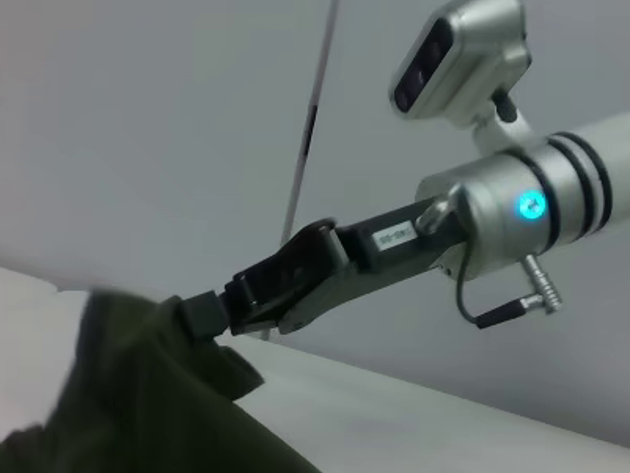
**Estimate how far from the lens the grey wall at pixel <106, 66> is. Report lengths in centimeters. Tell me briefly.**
Estimated at 83.2 centimeters.

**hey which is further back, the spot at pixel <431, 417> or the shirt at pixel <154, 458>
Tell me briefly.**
the spot at pixel <431, 417>

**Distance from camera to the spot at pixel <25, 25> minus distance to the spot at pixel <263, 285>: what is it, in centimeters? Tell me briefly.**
Approximately 35.0 centimeters.

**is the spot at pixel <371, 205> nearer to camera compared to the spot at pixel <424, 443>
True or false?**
False

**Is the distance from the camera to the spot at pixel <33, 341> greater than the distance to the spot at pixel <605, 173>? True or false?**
True

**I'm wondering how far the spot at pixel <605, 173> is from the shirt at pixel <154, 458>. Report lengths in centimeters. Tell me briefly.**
Approximately 26.9 centimeters.

